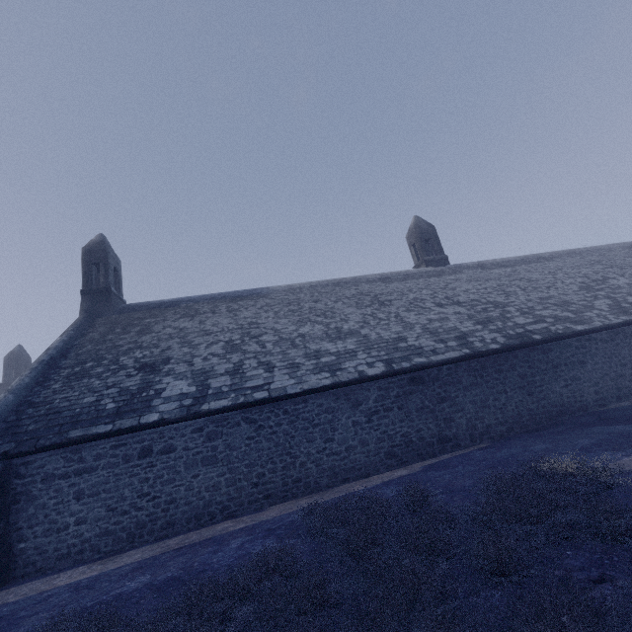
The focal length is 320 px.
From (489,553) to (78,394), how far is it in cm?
1108

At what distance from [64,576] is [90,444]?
273 centimetres

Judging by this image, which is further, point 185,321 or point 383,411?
point 185,321

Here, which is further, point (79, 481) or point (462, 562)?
point (79, 481)

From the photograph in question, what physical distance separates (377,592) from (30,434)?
377 inches

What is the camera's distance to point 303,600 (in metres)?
3.59

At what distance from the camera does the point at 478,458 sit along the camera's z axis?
873cm

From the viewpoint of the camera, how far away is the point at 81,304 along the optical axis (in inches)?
574

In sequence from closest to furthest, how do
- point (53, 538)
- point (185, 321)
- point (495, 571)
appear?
point (495, 571)
point (53, 538)
point (185, 321)

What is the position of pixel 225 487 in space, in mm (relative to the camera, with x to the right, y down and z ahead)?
(-2460, 4664, 8602)

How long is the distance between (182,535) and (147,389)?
4194mm

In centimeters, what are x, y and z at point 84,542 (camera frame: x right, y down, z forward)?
(-562, 550, 767)

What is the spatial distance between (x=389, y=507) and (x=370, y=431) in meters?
3.90

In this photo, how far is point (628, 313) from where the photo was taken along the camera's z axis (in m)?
13.6

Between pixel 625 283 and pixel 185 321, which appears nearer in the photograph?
pixel 185 321

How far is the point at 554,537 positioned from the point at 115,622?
17.7 ft

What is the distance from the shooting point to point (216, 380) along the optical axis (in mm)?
10148

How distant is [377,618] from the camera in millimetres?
2910

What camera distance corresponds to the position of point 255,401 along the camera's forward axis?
9.26m

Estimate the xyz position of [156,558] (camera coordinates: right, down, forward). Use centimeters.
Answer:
(-339, 516, 672)

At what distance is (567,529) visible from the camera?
3982 mm

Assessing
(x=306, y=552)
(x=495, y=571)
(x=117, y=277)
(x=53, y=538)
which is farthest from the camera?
(x=117, y=277)

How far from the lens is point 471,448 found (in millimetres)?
10023
